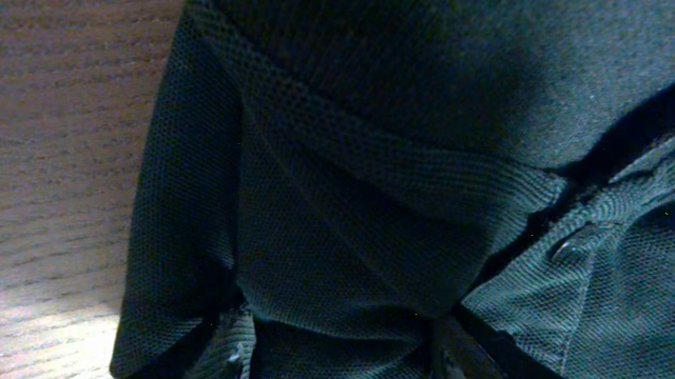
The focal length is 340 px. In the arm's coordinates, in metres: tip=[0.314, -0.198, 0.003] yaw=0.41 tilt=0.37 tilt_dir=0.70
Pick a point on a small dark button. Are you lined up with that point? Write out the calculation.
Small dark button: pixel (566, 250)
Spot straight below the gripper: (337, 310)
Error right in the image ≈ 0.054 m
Error up in the image ≈ 0.020 m
Image right, in the arm's axes = (cos(yaw), sin(yaw)) = (cos(0.41), sin(0.41)) = (0.917, 0.399)
Image up, in the arm's axes = (-sin(yaw), cos(yaw)) = (-0.399, 0.917)
Move = error right × image right + error up × image up = 0.054 × (0.917, 0.399) + 0.020 × (-0.399, 0.917) = (0.042, 0.040) m
Goal = tip + move = (0.314, -0.198) + (0.042, 0.040) = (0.356, -0.158) m
Distance to move = √(0.042² + 0.040²) = 0.058 m
Lined up (within 0.02 m)? 0.058 ≥ 0.02, so no
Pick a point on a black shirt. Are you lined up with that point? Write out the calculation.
Black shirt: pixel (401, 125)
Spot straight below the gripper: (337, 310)
Error right in the image ≈ 0.008 m
Error up in the image ≈ 0.053 m
Image right, in the arm's axes = (cos(yaw), sin(yaw)) = (cos(0.41), sin(0.41)) = (0.917, 0.399)
Image up, in the arm's axes = (-sin(yaw), cos(yaw)) = (-0.399, 0.917)
Move = error right × image right + error up × image up = 0.008 × (0.917, 0.399) + 0.053 × (-0.399, 0.917) = (-0.014, 0.052) m
Goal = tip + move = (0.314, -0.198) + (-0.014, 0.052) = (0.300, -0.146) m
Distance to move = √((-0.014)² + 0.052²) = 0.054 m
Lined up (within 0.02 m)? 0.054 ≥ 0.02, so no
